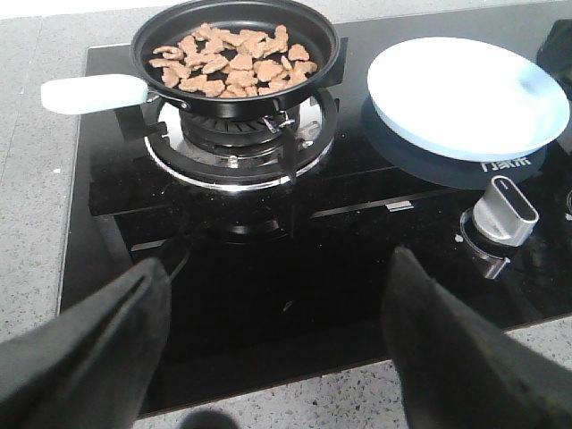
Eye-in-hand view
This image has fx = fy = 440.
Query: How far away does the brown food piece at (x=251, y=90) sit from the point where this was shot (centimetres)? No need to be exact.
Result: about 33 centimetres
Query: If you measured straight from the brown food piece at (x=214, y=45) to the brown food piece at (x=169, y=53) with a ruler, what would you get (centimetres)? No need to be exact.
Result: about 4 centimetres
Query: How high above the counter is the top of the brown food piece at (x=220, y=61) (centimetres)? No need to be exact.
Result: about 8 centimetres
